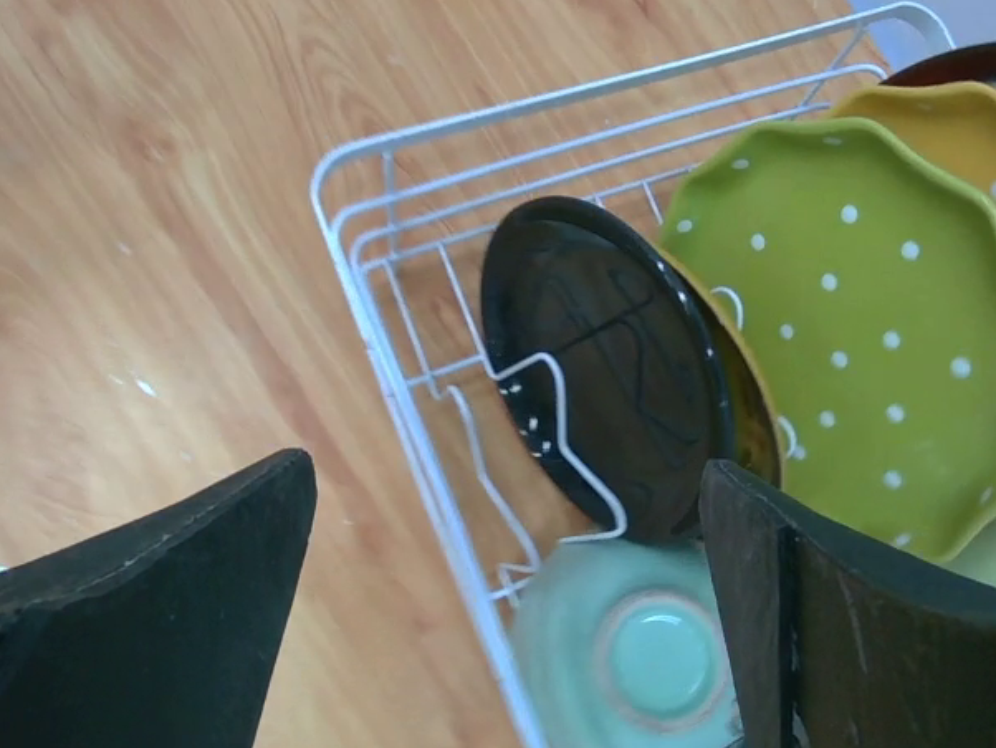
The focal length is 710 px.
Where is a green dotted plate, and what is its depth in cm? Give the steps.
Position in the image: (902, 336)
Endpoints: (779, 122), (980, 529)
Apparent size = √((980 - 779)² + (529 - 122)²) = 454 px
True size ≈ 17.2 cm
Distance = focal length · true size / apparent size = 710 · 17.2 / 454 = 26.9 cm
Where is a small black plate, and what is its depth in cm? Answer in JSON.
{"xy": [584, 295], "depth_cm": 26.7}
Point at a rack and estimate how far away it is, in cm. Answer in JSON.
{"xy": [396, 232], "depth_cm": 37.6}
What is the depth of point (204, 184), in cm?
35.9
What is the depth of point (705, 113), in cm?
43.0
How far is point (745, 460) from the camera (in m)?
0.24
